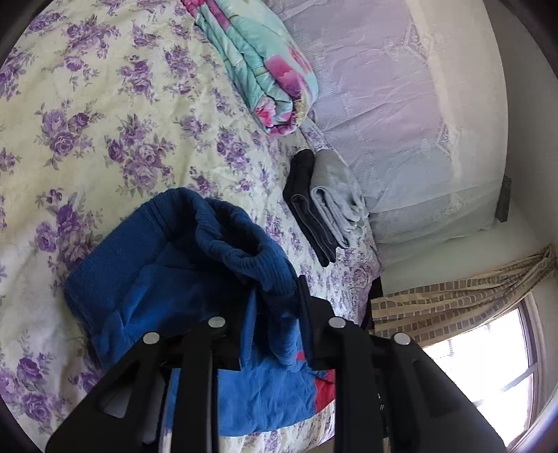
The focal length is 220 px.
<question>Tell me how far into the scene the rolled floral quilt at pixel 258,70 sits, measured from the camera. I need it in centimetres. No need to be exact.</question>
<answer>33 centimetres, roughly.</answer>
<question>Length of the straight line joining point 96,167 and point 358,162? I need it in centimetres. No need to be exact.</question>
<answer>About 90 centimetres, straight-line.</answer>
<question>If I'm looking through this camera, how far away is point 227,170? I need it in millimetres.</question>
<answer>Around 262 millimetres.</answer>
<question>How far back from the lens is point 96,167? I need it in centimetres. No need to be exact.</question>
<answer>Its depth is about 11 centimetres.</answer>
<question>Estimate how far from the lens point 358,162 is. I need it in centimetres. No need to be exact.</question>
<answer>Estimated at 83 centimetres.</answer>
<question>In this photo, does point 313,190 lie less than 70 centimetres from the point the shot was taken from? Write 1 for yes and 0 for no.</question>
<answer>1</answer>
